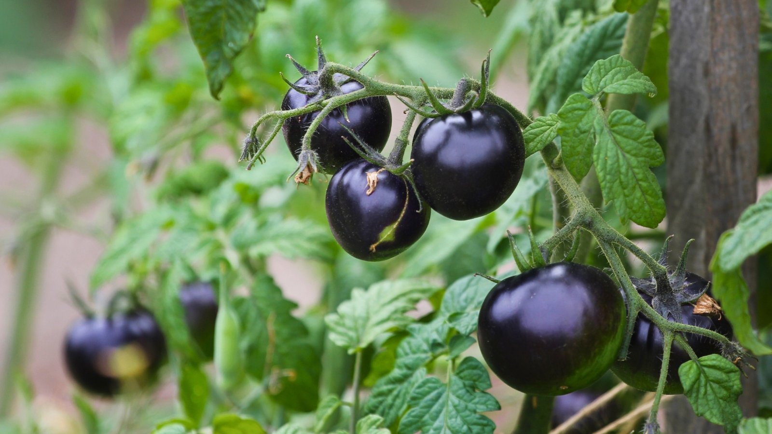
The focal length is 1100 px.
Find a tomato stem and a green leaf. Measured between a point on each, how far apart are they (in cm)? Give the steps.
Tomato stem: at (356, 391), depth ≈ 46.2 cm
Green leaf: at (278, 346), depth ≈ 53.1 cm
Gap in the image plane ≈ 4.1 cm
Depth gap = 53.1 − 46.2 = 6.9 cm
Straight-line distance = √(gap in the image plane² + depth gap²) = √(4.1² + 6.9²) = 8.0 cm
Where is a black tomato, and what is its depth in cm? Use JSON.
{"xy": [553, 327], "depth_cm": 34.9}
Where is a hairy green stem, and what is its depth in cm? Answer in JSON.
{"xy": [662, 376], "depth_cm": 35.6}
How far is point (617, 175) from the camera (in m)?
0.380
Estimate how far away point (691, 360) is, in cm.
36.4
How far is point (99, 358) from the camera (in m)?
0.654
